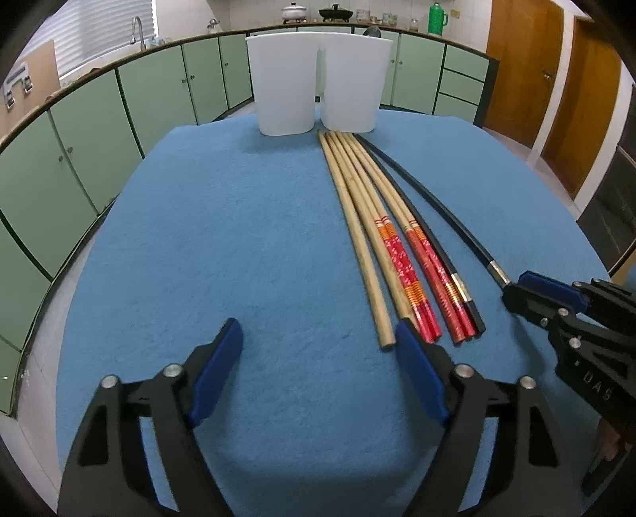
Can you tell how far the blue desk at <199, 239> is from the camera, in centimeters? 15.4 cm
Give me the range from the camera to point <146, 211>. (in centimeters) 17.6 cm
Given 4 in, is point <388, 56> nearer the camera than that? no
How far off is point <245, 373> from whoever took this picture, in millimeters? 102 mm
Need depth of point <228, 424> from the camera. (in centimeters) 8.6 cm
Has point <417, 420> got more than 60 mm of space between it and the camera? yes
